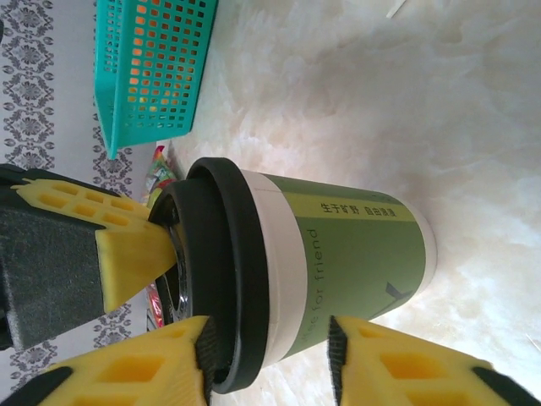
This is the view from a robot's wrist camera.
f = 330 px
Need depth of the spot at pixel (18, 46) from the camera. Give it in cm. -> 55.2 centimeters.
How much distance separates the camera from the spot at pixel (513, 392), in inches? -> 2.2 inches.
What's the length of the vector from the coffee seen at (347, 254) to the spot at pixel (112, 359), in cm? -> 8.3 centimeters.
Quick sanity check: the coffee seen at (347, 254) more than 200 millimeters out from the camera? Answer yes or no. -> No.
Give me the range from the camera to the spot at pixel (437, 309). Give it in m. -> 0.169 meters.
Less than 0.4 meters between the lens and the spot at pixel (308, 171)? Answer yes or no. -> Yes.
